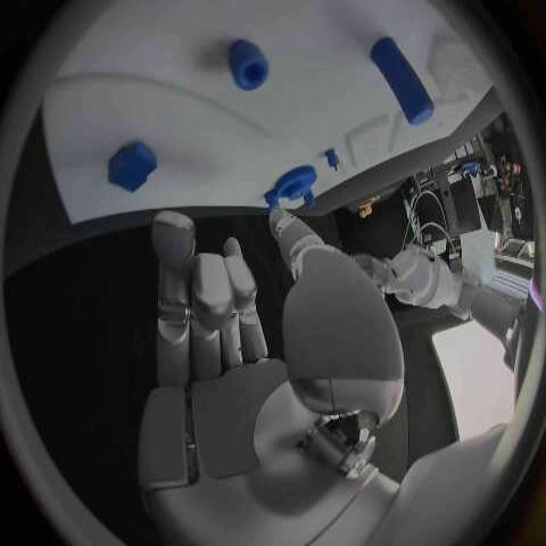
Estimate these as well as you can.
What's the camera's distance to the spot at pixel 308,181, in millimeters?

Roughly 184 millimeters.

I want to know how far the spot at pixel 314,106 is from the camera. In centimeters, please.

Its depth is about 8.1 centimeters.

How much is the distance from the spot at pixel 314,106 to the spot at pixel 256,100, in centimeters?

I get 4.4 centimeters.

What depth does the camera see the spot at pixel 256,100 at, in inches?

2.6 inches or so.

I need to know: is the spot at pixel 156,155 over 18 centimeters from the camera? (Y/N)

N

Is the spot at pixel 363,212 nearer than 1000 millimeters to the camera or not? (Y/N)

N

